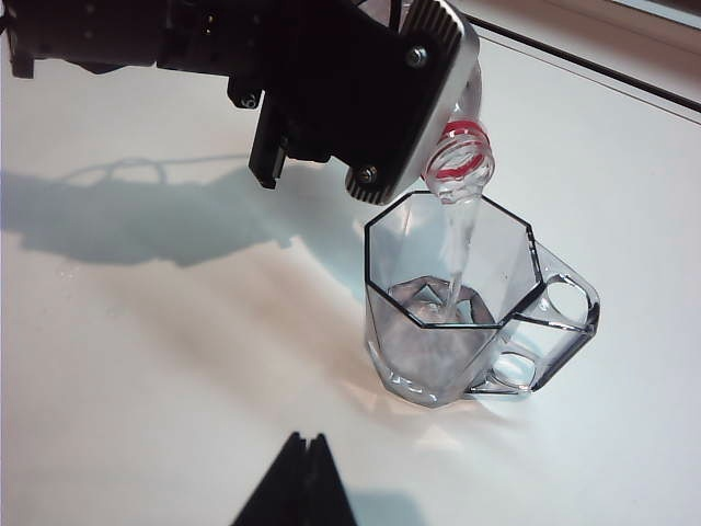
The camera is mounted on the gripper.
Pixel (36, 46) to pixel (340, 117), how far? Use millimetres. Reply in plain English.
It comes to 108 mm.
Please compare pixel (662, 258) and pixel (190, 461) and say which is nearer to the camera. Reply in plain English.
Pretty sure it's pixel (190, 461).
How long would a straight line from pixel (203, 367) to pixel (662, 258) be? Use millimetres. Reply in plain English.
About 314 mm, straight-line.
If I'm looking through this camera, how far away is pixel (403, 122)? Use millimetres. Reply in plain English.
About 180 mm from the camera.
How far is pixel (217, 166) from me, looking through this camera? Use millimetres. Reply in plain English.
Its depth is about 400 mm.
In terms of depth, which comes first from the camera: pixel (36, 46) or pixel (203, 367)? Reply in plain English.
That would be pixel (36, 46).
